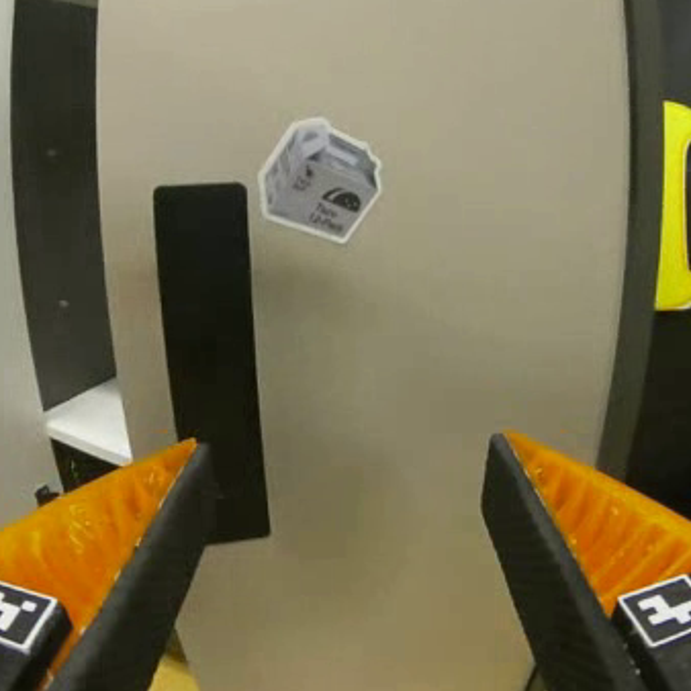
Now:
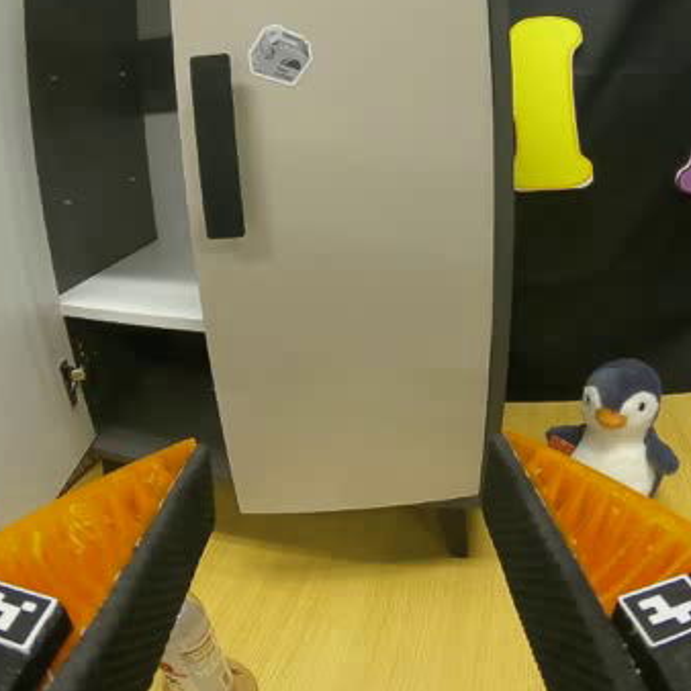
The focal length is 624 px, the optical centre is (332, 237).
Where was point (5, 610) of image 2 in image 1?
on the gripper
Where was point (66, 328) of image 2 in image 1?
[51, 450]
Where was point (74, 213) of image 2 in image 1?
[71, 318]
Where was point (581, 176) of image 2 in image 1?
[687, 295]
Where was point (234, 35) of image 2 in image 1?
[236, 134]
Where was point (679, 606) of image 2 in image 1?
on the gripper
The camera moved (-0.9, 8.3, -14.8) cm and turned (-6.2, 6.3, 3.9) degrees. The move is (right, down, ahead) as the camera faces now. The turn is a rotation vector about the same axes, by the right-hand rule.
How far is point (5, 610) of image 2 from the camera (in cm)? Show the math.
In image 1: it moves with the camera, so can't triangulate
Depth by eye ≈ 6.4 cm
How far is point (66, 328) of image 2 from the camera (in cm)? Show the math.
In image 1: (51, 450)
Lens distortion: too large to triangulate
Depth by eye ≈ 67.0 cm
